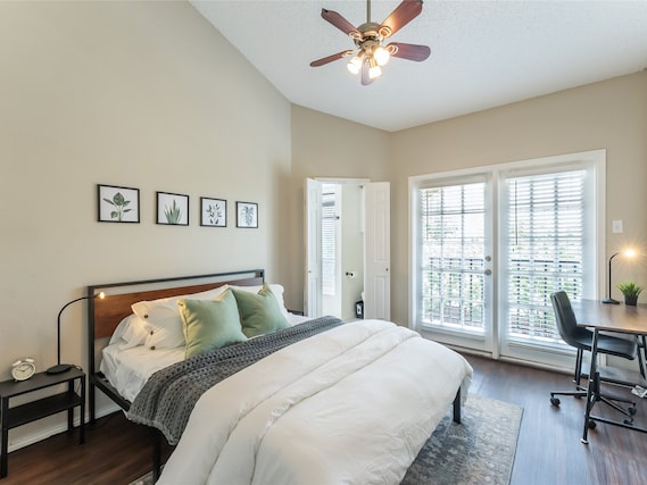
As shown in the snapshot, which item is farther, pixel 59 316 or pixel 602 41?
pixel 602 41

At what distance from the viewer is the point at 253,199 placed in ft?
12.2

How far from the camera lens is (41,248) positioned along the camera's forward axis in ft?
7.11

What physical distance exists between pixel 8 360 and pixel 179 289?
1178mm

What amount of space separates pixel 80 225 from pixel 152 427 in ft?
5.05

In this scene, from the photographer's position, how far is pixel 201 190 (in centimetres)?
317

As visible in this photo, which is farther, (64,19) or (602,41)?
(602,41)

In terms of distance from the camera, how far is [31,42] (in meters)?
2.12

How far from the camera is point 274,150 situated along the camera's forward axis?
4001mm

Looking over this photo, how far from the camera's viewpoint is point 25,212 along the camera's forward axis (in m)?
2.10

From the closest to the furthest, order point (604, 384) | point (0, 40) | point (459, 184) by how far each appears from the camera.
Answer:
point (0, 40), point (604, 384), point (459, 184)

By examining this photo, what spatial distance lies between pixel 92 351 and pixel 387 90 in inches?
144

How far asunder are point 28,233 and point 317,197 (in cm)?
287

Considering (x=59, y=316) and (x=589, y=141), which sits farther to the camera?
(x=589, y=141)

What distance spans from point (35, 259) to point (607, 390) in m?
4.76

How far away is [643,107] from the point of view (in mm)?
3149

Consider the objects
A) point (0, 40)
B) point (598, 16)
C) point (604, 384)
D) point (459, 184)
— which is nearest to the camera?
point (0, 40)

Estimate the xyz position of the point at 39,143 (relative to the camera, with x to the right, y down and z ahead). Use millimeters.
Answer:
(-1927, -671, 2150)

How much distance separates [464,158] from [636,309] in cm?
220

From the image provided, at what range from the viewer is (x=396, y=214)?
4.61 meters

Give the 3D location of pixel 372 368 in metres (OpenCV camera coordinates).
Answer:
(0.28, 0.73, 1.91)

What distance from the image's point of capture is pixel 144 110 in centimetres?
272

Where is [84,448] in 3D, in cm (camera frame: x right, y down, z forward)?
(-159, 137, 212)
